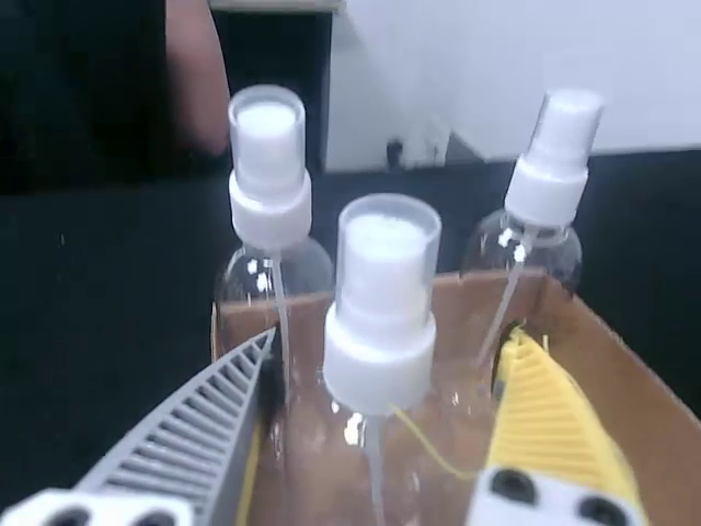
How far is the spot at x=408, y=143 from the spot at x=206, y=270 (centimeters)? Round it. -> 158 cm
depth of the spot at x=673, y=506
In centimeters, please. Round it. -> 18 cm
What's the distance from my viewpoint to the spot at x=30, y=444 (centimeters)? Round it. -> 21 cm
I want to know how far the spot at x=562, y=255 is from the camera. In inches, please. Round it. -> 6 in
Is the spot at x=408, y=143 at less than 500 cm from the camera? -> yep
